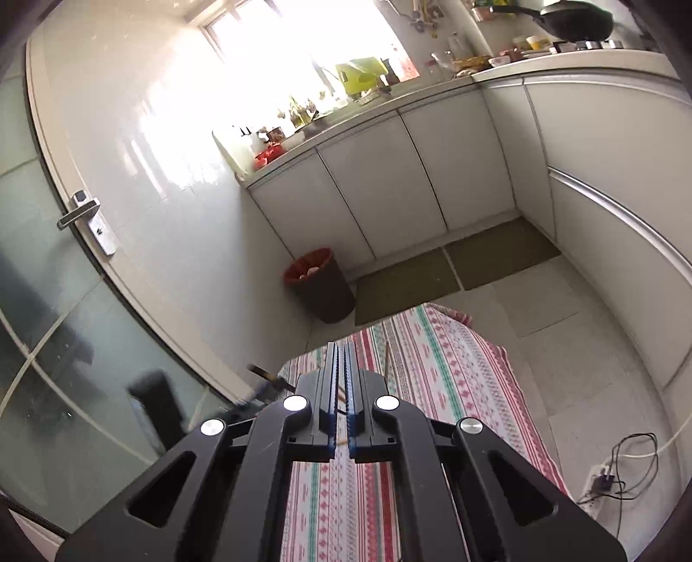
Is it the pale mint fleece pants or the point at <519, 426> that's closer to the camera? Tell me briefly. I can't spot any pale mint fleece pants.
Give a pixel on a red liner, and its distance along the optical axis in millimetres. <296, 270>, 1325 millimeters
